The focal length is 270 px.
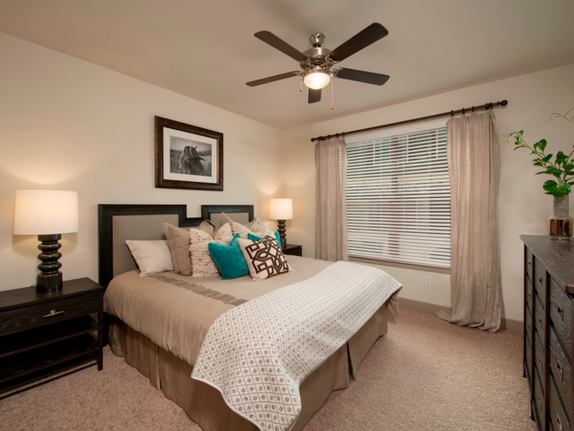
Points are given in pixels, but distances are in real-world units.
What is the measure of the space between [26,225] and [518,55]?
4.14 meters

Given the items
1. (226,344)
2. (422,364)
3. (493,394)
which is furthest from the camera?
(422,364)

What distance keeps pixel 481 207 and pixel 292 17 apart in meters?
2.59

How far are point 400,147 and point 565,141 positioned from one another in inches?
59.6

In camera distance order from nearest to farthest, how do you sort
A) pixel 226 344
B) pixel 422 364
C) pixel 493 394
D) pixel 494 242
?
pixel 226 344
pixel 493 394
pixel 422 364
pixel 494 242

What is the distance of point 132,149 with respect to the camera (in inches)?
108

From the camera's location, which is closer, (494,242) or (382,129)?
(494,242)

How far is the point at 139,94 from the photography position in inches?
109

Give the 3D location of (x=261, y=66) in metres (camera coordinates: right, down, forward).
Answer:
(-0.23, -1.38, 2.49)

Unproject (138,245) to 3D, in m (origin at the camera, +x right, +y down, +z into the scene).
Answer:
(-1.42, 0.28, 2.55)

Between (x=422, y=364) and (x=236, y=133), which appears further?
(x=236, y=133)

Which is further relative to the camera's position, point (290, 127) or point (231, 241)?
point (290, 127)

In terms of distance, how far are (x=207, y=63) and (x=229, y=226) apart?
61.2 inches

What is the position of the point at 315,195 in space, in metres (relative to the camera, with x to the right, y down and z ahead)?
(0.45, -0.31, 4.18)

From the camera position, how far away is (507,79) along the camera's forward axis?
2.78 m

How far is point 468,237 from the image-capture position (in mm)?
2912

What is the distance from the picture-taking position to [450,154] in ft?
9.91

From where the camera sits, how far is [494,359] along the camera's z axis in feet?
7.52

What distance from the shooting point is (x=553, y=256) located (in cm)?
128

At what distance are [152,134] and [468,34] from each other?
3002mm

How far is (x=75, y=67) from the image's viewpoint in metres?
2.36

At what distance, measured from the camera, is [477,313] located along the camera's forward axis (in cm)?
288

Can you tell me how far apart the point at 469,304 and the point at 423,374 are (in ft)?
4.07
